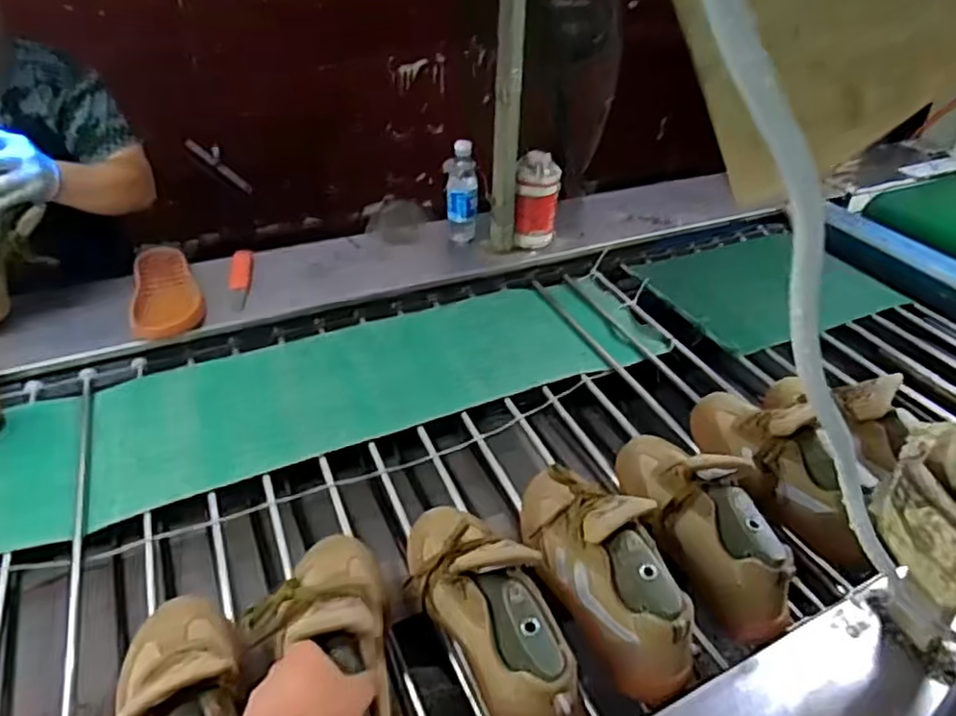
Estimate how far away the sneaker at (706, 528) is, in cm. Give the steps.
Edges: (637, 435), (774, 639)
Physical size across the view ≈ 28.9 cm
Apparent size = √((774 − 637)² + (639 − 435)²) = 246 px
Focal length ≈ 680 px
Distance = focal length × physical size ÷ apparent size = 680 × 28.9 ÷ 246 = 79.9 cm
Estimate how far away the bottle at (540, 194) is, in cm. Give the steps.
Edges: (539, 150), (535, 250)
Physical size across the view ≈ 20.3 cm
Apparent size = √((539 − 535)² + (250 − 150)²) = 100 px
Distance = focal length × physical size ÷ apparent size = 680 × 20.3 ÷ 100 = 138.0 cm
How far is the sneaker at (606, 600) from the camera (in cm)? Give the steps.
Edges: (546, 468), (694, 679)
Physical size across the view ≈ 27.8 cm
Apparent size = √((694 − 546)² + (679 − 468)²) = 258 px
Distance = focal length × physical size ÷ apparent size = 680 × 27.8 ÷ 258 = 73.3 cm
